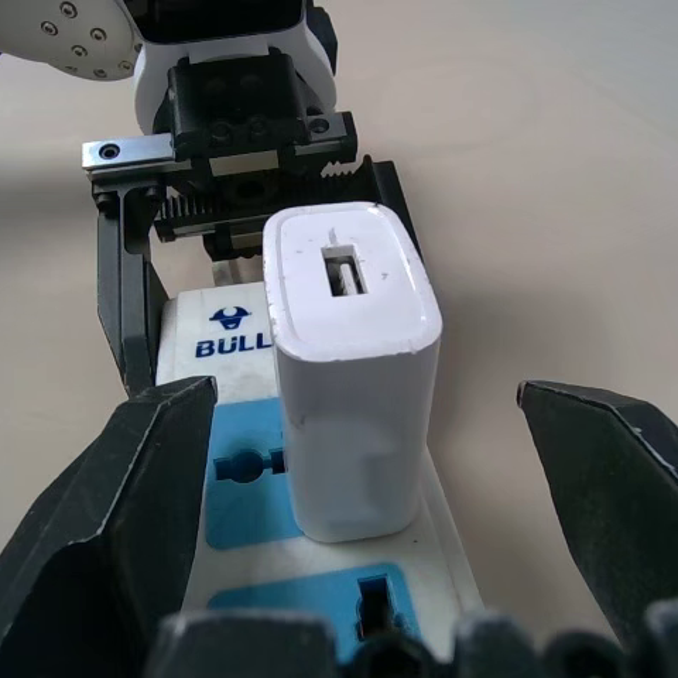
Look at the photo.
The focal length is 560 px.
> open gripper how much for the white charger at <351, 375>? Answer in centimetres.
Around 2.4 centimetres, I'd say.
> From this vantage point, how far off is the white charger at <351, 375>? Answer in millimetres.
Estimated at 83 millimetres.
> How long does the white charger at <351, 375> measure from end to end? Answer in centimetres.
6.4 centimetres, roughly.
